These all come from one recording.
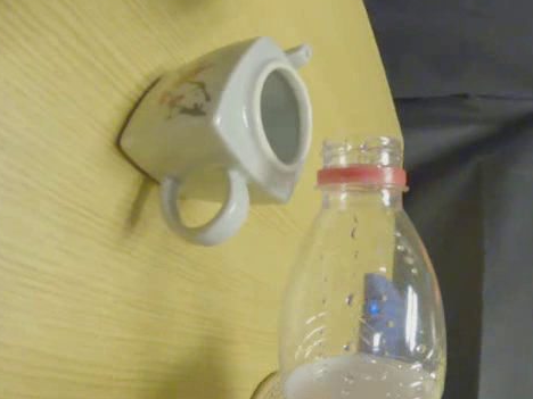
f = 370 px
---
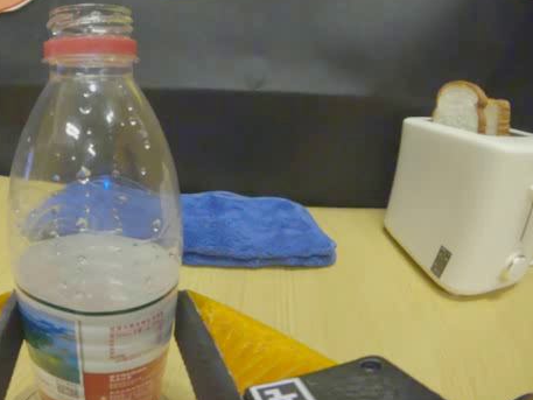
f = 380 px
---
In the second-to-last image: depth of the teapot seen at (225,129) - 15.7 cm
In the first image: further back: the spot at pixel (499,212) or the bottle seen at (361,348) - The spot at pixel (499,212)
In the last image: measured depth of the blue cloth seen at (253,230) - 42.6 cm
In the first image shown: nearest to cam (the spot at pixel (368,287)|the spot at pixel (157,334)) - The spot at pixel (368,287)
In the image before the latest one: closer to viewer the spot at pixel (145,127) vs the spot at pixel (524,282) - The spot at pixel (145,127)
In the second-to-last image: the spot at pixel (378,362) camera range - 9.0 cm
